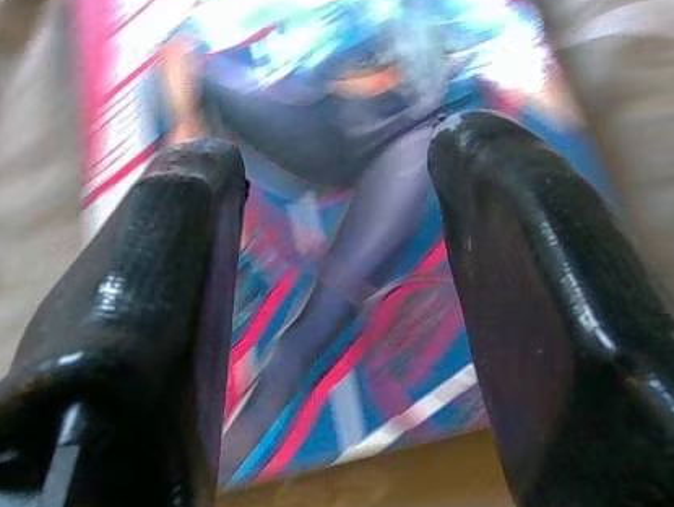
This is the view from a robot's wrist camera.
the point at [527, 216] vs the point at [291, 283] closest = The point at [527, 216]
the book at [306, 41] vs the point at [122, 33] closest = The book at [306, 41]
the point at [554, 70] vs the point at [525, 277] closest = The point at [525, 277]
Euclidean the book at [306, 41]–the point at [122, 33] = 70 mm
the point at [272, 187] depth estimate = 167 mm
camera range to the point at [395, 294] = 149 mm
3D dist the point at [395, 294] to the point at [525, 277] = 83 mm
